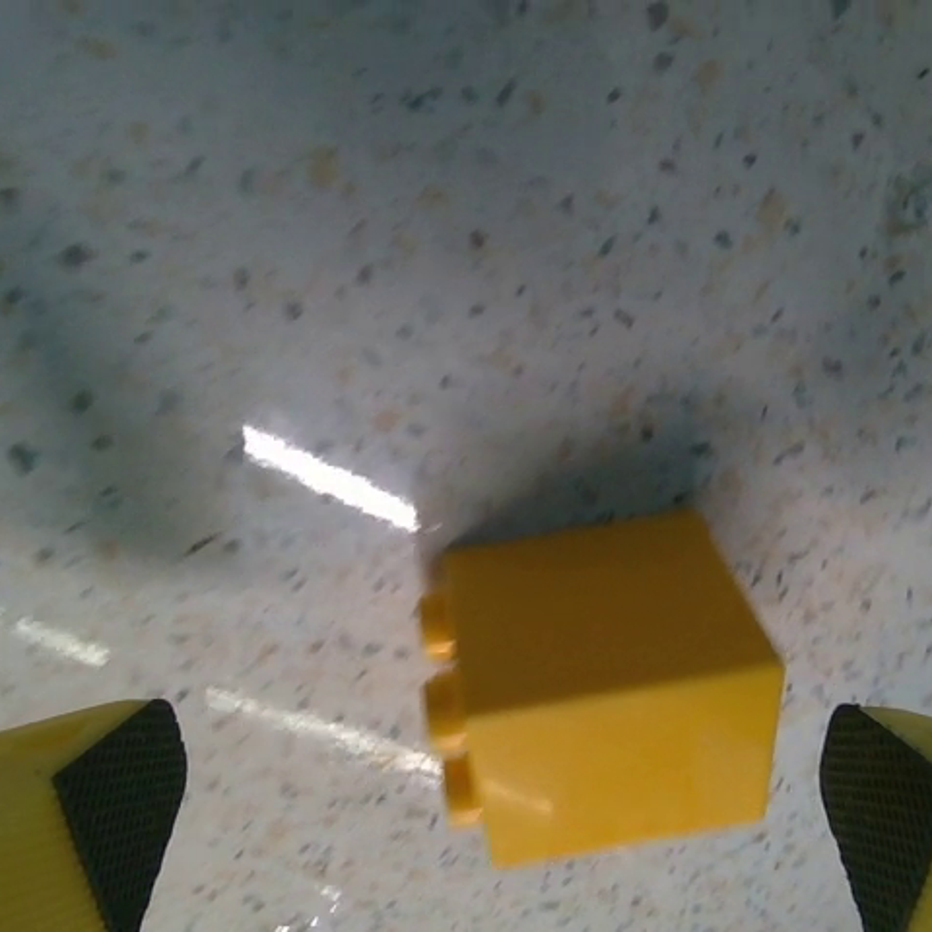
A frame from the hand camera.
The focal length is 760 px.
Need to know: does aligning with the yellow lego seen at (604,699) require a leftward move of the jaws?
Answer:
no
